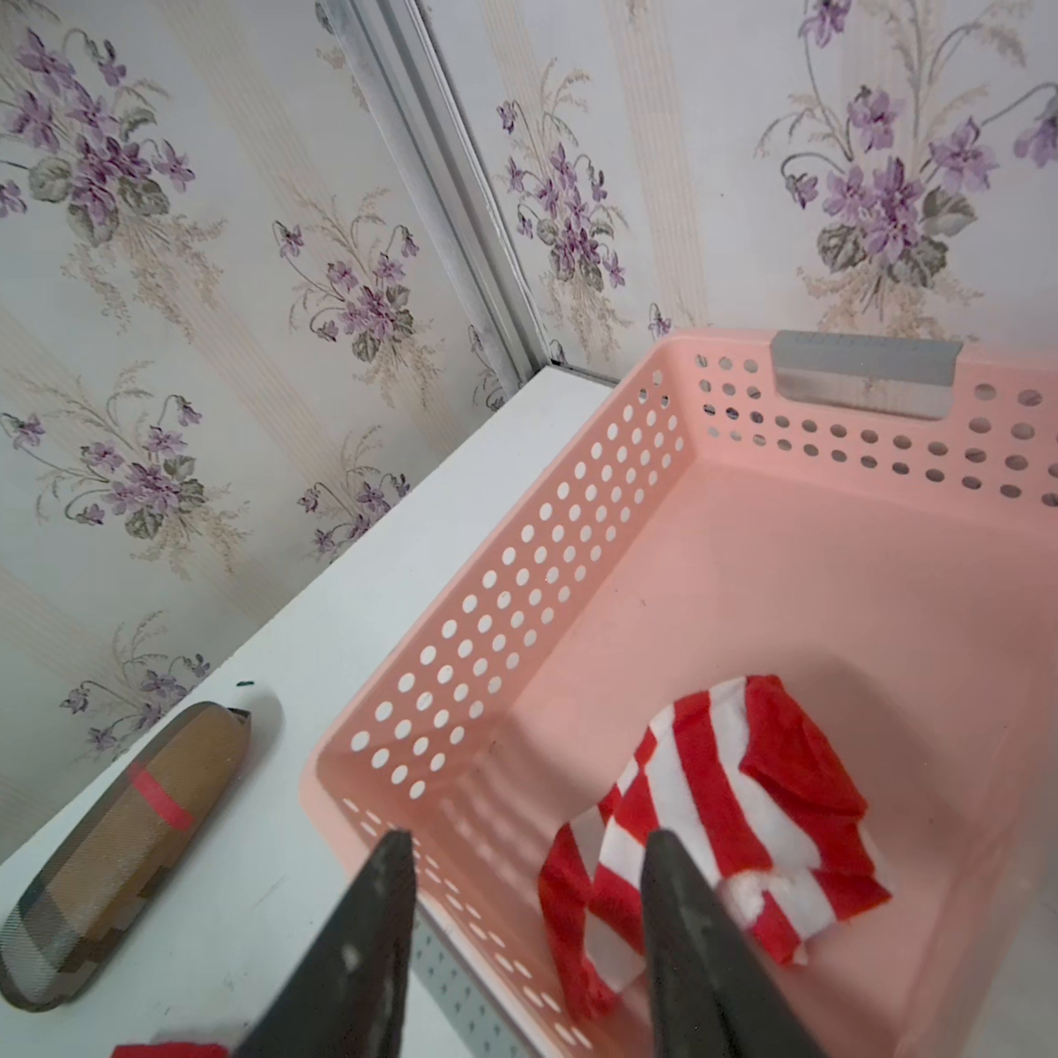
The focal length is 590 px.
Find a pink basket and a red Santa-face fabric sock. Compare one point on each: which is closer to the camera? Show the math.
Pink basket: pixel (890, 560), depth ≈ 28.7 cm
Red Santa-face fabric sock: pixel (732, 777), depth ≈ 20.4 cm
Compare the depths: 20.4 < 28.7
Closer to the camera: red Santa-face fabric sock
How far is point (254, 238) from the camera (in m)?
0.43
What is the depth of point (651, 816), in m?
0.20
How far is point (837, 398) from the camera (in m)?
0.30
